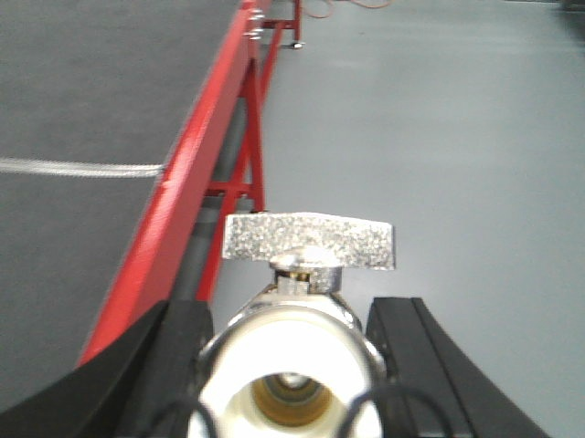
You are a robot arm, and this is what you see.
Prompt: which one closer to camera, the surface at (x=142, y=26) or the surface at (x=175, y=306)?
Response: the surface at (x=175, y=306)

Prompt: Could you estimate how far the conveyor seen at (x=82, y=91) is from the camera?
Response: 0.87 m

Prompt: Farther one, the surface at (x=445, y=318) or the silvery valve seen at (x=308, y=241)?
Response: the surface at (x=445, y=318)

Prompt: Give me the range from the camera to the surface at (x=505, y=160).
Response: 1.80 m

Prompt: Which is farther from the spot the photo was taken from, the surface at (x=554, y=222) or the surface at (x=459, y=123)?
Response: the surface at (x=459, y=123)

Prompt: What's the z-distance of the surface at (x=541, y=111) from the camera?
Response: 2.02 m

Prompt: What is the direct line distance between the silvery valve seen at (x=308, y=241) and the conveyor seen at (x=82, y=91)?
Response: 0.75 m

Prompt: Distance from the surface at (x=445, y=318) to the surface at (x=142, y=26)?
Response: 1.14 m

